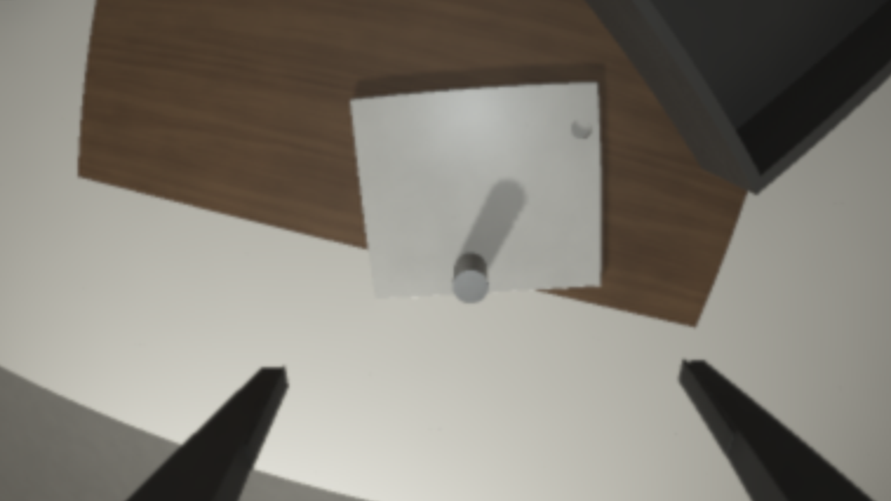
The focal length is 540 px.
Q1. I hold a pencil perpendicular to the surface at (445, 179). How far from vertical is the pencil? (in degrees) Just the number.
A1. 0

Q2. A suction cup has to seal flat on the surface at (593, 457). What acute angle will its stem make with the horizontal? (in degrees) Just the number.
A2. 90

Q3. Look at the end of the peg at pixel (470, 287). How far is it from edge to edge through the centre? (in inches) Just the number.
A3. 1

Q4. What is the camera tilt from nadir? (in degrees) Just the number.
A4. 19

